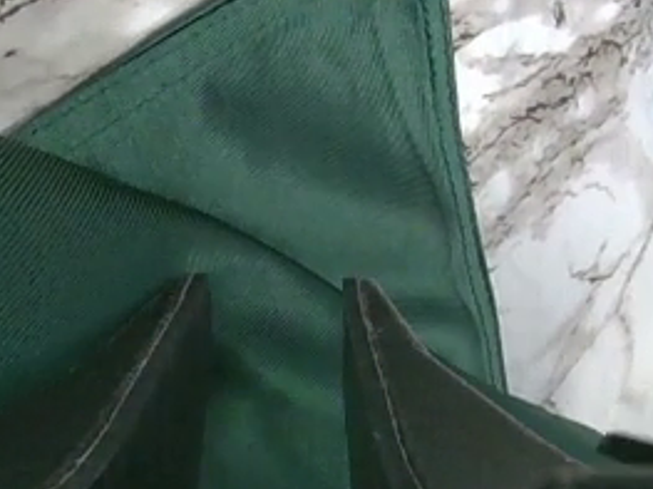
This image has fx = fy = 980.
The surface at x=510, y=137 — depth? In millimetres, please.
Roughly 237 millimetres
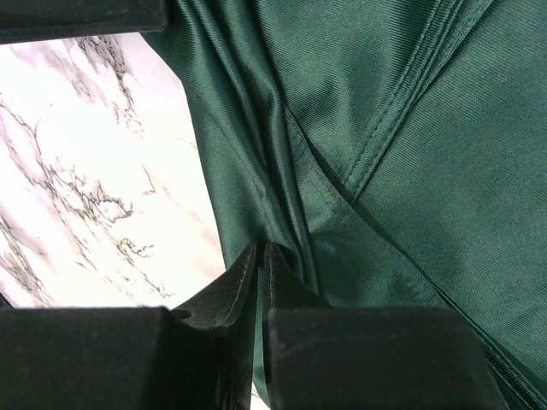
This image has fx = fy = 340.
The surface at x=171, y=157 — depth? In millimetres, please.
Roughly 172 millimetres
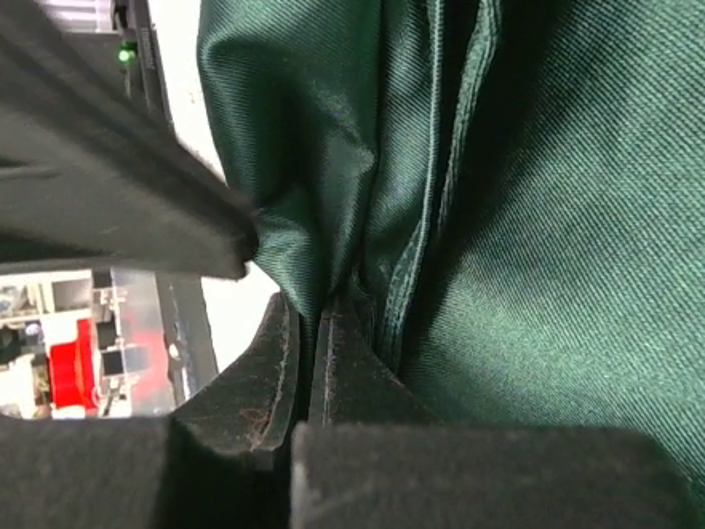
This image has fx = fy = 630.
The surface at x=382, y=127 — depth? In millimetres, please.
Roughly 119 millimetres
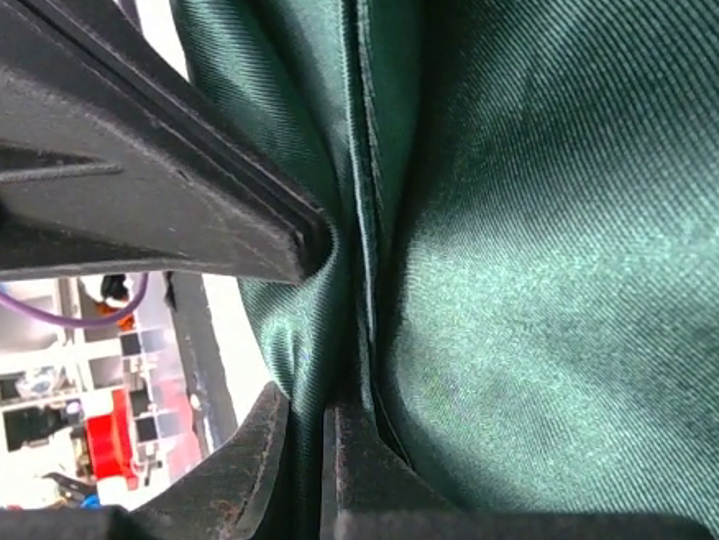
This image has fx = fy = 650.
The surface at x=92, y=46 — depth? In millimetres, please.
Roughly 106 millimetres
